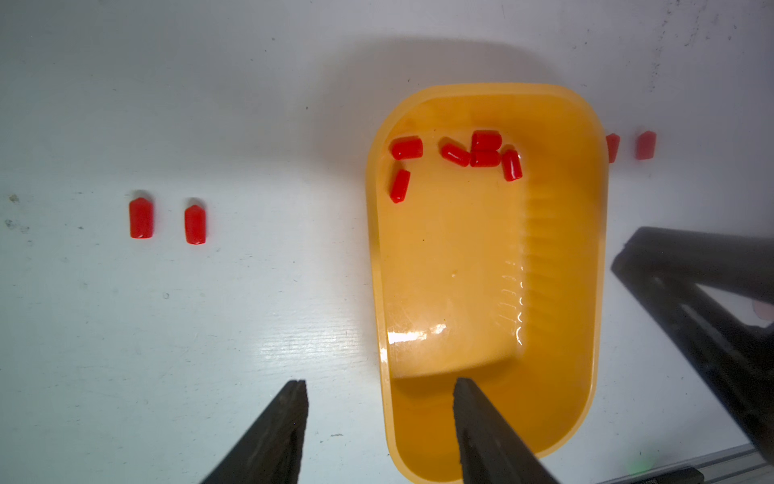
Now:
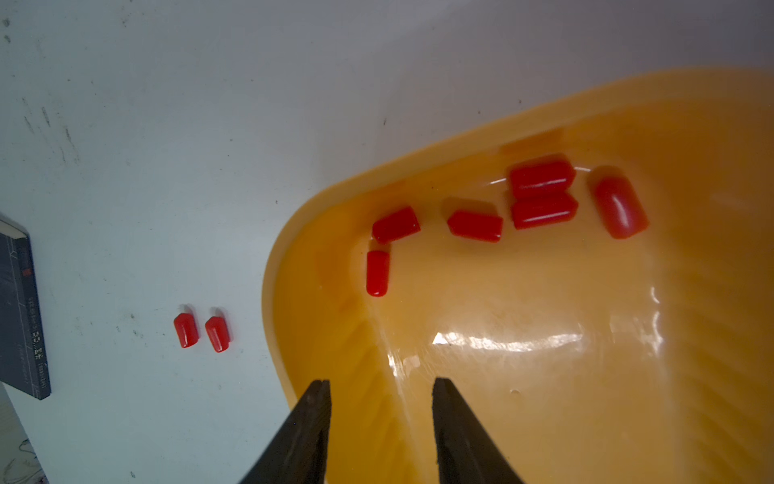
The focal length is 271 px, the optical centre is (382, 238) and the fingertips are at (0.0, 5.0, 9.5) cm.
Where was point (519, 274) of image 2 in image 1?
[467, 196]
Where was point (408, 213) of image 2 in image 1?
[418, 143]
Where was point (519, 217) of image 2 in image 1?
[475, 161]
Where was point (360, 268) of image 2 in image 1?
[383, 178]
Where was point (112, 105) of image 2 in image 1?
out of view
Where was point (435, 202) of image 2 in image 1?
[435, 139]
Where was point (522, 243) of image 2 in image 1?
[472, 177]
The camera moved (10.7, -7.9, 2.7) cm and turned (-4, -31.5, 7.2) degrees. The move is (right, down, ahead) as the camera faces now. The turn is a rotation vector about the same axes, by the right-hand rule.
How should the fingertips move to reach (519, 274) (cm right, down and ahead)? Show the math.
Match in image 1: (467, 196)
Lens distortion: small
Without the rotation = (467, 196) rotated by (4, 31.5, -7.2) degrees = (685, 125)
Parallax in x = 685 - 519 = 166 px
Pixels from centre = 685 - 382 = 303 px
Depth = (focal length × move right - pixels from centre × move ahead) / parallax = (271 × 10.7 - 303 × 2.7) / 166 = (2899.7 - 818.1) / 166 = 2081.6 / 166 = 12.5 cm
Right of the camera = (x - centre x) × depth / focal length = (519 - 382) × 12.5 / 271 = 6.3 cm
Down from the camera = (y - centre y) × depth / focal length = (274 - 238) × 12.5 / 271 = 1.7 cm
Offset = (right, down, depth) - fingertips = (6.3, 1.7, 12.5) - (0.0, 5.0, 9.5) = (6.3, -3.3, 3.0) cm
Between the fingers? no
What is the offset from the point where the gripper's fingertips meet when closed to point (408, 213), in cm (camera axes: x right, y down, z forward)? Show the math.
Match in image 1: (418, 143)
Lens distortion: small
Without the rotation = (418, 143) rotated by (4, 31.5, -7.2) degrees = (586, 76)
Parallax in x = 586 - 408 = 178 px
Pixels from centre = 586 - 382 = 204 px
Depth = (focal length × move right - pixels from centre × move ahead) / parallax = (271 × 10.7 - 204 × 2.7) / 178 = (2899.7 - 550.8) / 178 = 2348.9 / 178 = 13.2 cm
Right of the camera = (x - centre x) × depth / focal length = (408 - 382) × 13.2 / 271 = 1.3 cm
Down from the camera = (y - centre y) × depth / focal length = (213 - 238) × 13.2 / 271 = -1.2 cm
Offset = (right, down, depth) - fingertips = (1.3, -1.2, 13.2) - (0.0, 5.0, 9.5) = (1.3, -6.2, 3.7) cm
Between the fingers? no
